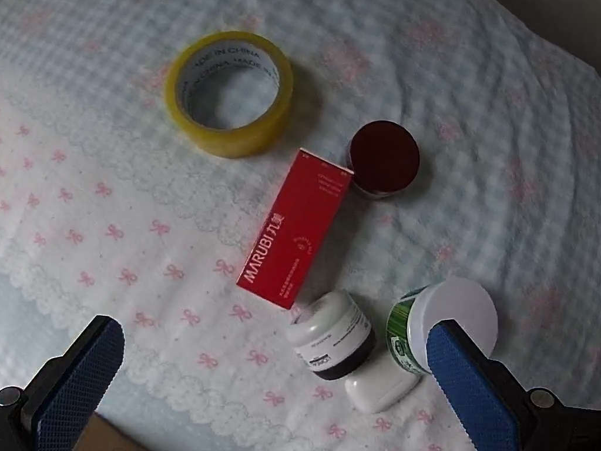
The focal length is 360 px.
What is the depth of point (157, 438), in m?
0.259
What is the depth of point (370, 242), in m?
0.273
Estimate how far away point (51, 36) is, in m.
0.292
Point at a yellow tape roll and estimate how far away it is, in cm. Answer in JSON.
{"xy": [212, 53], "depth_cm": 26.4}
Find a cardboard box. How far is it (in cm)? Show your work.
Position in the image: (314, 188)
Opposite edges: (262, 297), (326, 160)
Apparent span = √((326 - 262)² + (297 - 160)²) = 151 px
Physical span ≈ 10.1 cm
Distance from the camera = focal length · physical span / apparent span = 360 · 10.1 / 151 = 24.1 cm
